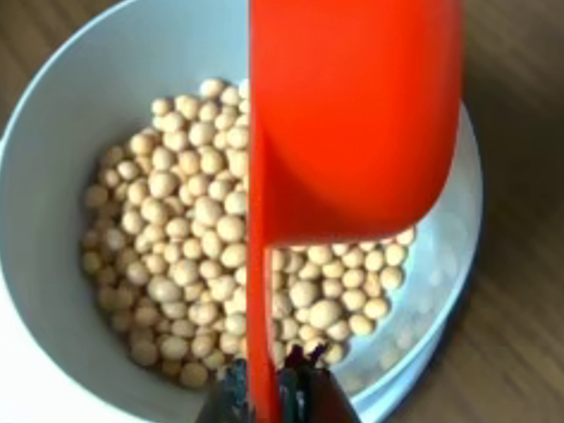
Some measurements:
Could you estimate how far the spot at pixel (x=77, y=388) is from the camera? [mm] About 174 mm
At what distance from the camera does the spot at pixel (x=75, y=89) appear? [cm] About 21.0 cm
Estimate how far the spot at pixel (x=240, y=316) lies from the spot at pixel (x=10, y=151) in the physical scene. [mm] About 74 mm
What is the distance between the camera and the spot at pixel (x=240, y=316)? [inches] About 8.3 in
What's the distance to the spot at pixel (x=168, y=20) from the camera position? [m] About 0.214 m
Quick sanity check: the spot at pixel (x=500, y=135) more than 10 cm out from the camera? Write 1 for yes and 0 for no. 1
